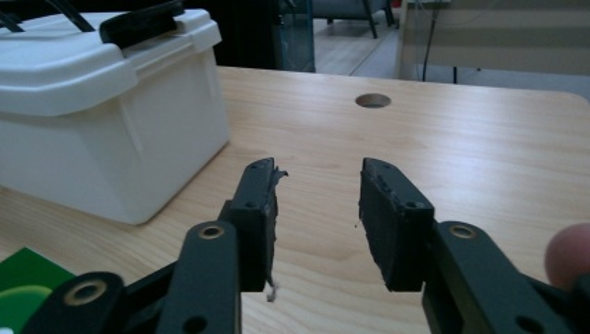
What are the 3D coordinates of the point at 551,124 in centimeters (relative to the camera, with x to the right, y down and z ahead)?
(28.9, -4.7, 33.7)

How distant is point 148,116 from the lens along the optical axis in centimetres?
24.0

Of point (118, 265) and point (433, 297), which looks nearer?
point (433, 297)

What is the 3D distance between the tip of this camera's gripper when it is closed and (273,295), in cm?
12.1

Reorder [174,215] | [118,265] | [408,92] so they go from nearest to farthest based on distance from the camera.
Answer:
[118,265] → [174,215] → [408,92]

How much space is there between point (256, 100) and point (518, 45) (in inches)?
49.56

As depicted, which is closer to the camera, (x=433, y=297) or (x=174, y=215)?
(x=433, y=297)

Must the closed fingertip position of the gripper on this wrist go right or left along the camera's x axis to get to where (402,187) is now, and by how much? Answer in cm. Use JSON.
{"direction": "right", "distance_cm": 2.1}

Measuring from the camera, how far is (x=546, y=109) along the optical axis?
0.364 metres

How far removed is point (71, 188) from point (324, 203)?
218mm

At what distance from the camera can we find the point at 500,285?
0.054 meters

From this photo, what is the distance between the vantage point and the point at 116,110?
213 millimetres

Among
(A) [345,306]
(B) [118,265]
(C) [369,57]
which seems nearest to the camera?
(A) [345,306]

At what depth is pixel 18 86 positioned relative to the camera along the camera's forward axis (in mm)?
184

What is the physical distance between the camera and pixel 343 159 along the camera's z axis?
31.8cm

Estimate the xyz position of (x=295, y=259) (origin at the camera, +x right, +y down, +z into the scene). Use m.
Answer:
(0.001, 0.068, 0.223)

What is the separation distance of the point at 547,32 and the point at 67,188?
154.1 centimetres

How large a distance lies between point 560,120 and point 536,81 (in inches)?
78.04

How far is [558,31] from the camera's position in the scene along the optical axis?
1.122 m

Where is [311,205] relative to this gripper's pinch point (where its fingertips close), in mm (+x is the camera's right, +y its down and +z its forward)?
(6, 27, 155)

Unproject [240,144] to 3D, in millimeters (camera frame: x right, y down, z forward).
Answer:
(-65, -27, 362)

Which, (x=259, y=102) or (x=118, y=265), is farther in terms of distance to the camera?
(x=259, y=102)

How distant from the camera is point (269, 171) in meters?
0.094

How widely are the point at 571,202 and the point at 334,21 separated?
403.3 cm

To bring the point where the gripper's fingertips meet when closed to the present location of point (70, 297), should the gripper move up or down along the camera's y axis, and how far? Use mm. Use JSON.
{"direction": "down", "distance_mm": 17}

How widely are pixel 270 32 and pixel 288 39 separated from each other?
17.50 inches

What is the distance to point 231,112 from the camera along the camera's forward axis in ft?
1.430
